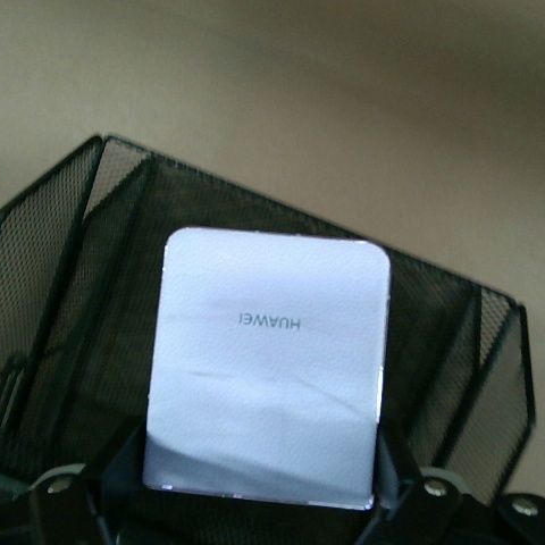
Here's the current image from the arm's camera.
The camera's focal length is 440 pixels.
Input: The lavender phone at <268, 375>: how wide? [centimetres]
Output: ~7.5 cm
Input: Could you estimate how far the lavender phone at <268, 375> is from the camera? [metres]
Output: ~0.141 m
